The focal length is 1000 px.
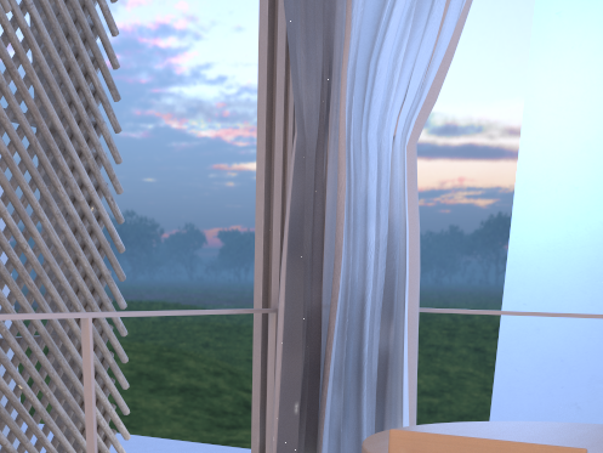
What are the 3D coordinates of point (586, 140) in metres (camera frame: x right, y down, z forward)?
(2.02, -0.53, 8.26)

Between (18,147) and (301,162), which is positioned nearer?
(301,162)

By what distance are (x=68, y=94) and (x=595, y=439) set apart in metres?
3.32

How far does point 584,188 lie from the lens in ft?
27.0

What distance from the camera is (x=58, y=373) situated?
4.31 meters

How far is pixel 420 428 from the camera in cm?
154

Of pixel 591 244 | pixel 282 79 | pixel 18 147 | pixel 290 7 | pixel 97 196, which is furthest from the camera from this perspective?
pixel 591 244

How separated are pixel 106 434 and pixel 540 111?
195 inches

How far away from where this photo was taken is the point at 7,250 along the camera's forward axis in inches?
157

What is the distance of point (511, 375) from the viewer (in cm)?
836

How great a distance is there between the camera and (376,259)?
6.92ft

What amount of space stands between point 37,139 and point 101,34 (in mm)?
611

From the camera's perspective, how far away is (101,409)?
456cm

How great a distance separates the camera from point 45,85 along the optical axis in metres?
4.37

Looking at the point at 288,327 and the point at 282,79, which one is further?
the point at 282,79

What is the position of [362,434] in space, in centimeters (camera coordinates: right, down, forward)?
(13, 39, 211)

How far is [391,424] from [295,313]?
0.28 metres

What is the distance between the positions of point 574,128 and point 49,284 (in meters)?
5.11

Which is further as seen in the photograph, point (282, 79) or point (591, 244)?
point (591, 244)

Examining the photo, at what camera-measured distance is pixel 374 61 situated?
2134 mm

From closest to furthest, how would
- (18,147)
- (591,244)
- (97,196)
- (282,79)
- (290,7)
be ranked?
(290,7) < (282,79) < (18,147) < (97,196) < (591,244)

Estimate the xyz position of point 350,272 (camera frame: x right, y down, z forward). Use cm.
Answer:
(10, 8, 214)

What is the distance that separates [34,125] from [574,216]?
4885 millimetres
